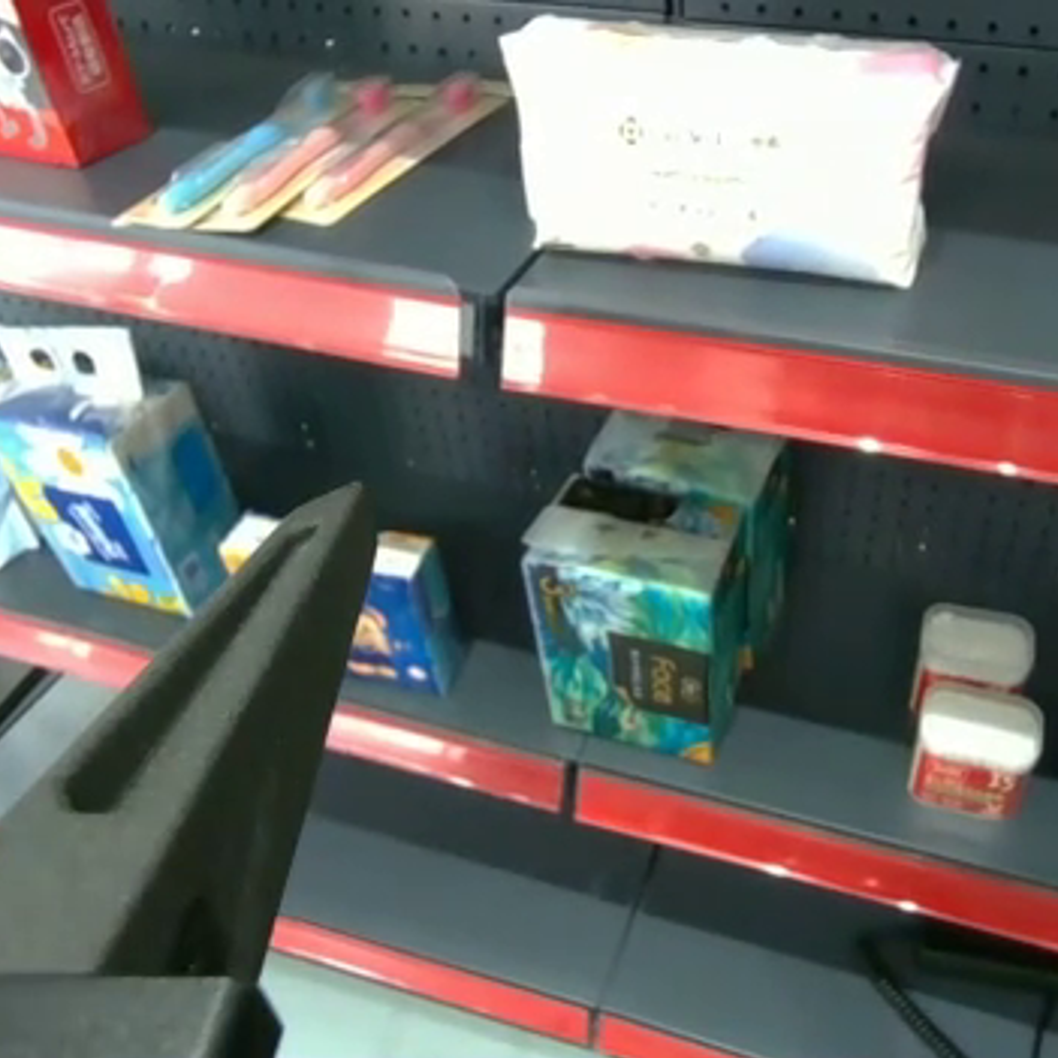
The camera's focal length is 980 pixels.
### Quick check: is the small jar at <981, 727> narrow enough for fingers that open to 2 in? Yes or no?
No.

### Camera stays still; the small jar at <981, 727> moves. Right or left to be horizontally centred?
Left.

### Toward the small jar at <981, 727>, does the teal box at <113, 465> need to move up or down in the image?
Down.

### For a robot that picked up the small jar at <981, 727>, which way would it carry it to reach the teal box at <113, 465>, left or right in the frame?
Left.

